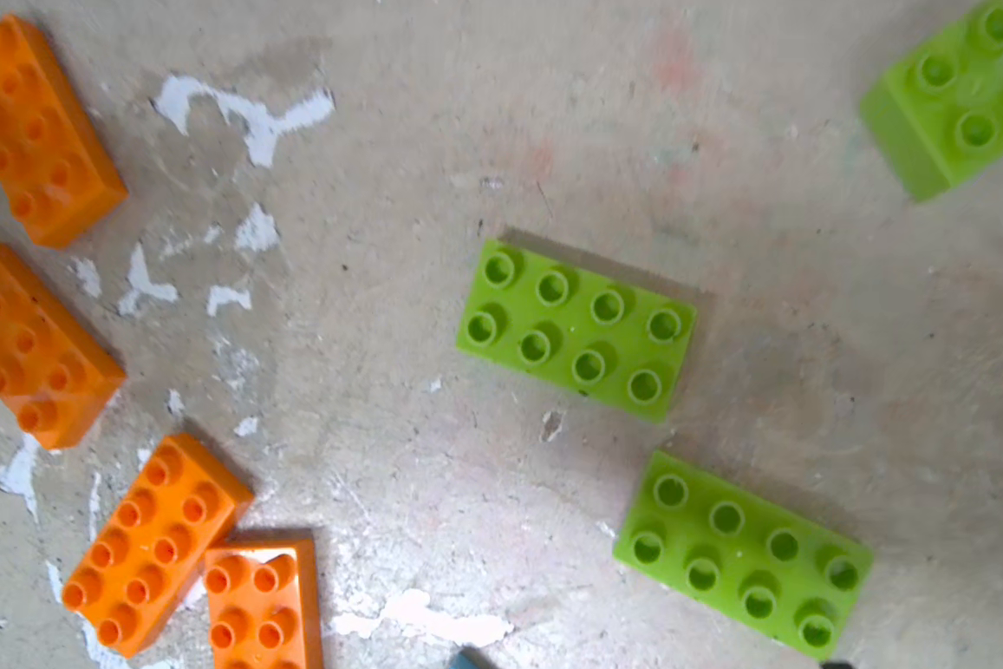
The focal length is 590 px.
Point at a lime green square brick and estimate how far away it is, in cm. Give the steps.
Pixel: (965, 93)
Endpoints: (923, 42), (1001, 156)
Size in the image = sqrt((1001 - 923)**2 + (156 - 42)**2) = 138 px
Real size ~ 3.2 cm
Distance from the camera = focal length * real size / size in the image = 590 * 3.2 / 138 = 13.7 cm
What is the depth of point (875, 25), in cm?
16.1
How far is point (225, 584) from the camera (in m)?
0.184
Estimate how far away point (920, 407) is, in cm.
16.3
